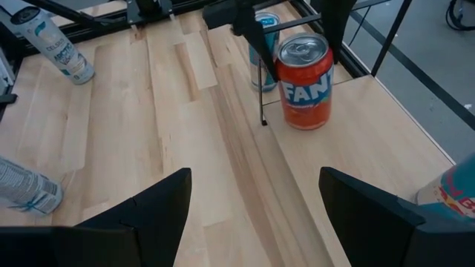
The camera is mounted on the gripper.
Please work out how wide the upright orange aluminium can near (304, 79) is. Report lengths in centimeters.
6.1 cm
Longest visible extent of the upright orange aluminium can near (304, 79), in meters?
0.123 m
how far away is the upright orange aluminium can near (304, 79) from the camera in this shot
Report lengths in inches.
10.1 in
